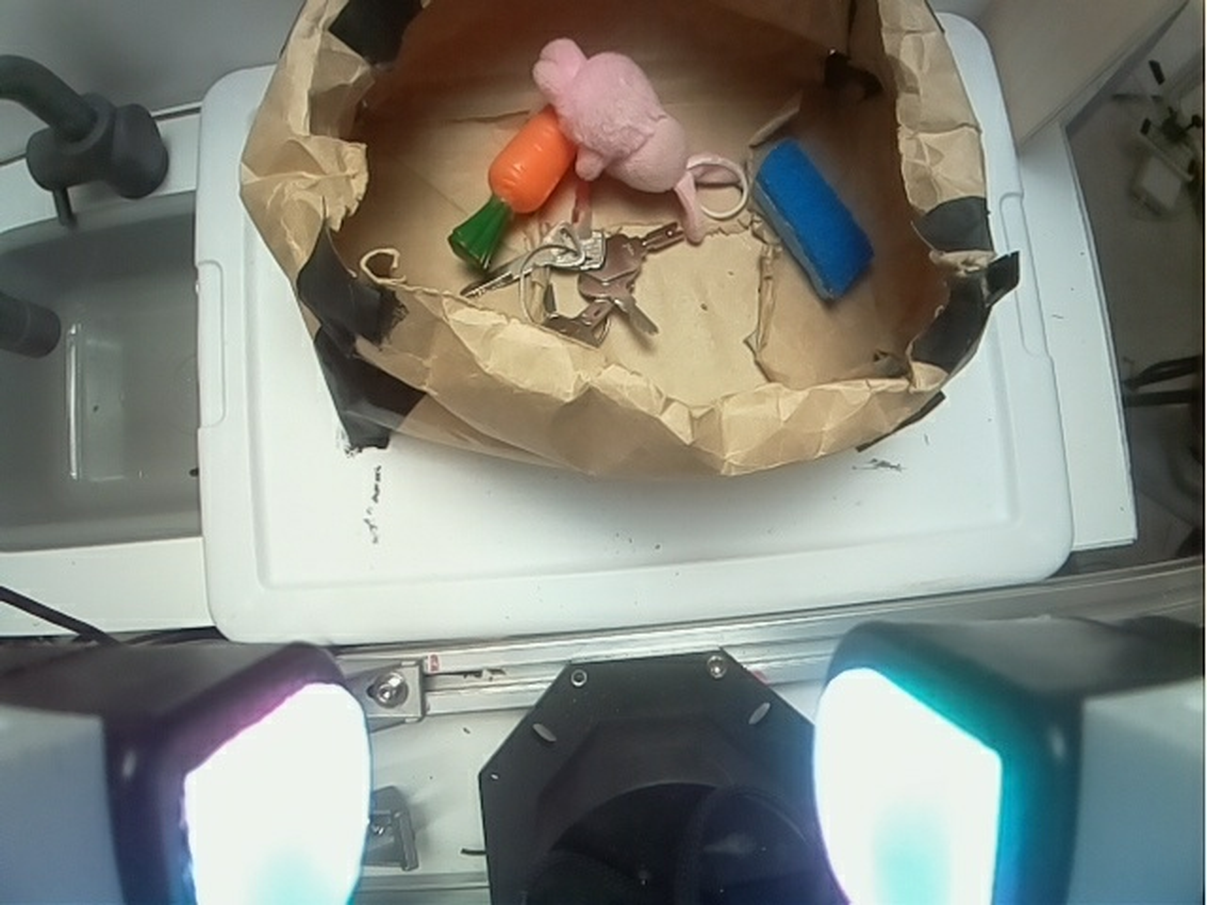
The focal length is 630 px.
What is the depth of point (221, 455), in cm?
29.2
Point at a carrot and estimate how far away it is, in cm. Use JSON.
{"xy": [519, 170], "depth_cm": 27.7}
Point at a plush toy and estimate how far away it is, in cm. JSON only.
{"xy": [608, 114], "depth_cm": 25.7}
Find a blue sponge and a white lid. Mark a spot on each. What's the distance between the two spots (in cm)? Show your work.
Blue sponge: at (815, 215), depth ≈ 27.4 cm
White lid: at (623, 530), depth ≈ 28.7 cm
Gap across the image ≈ 16.6 cm
Depth gap = 28.7 - 27.4 = 1.3 cm
Total distance = sqrt(gap across the image^2 + depth gap^2) = sqrt(16.6^2 + 1.3^2) = 16.7 cm
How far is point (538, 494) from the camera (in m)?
0.289
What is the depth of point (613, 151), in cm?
26.6
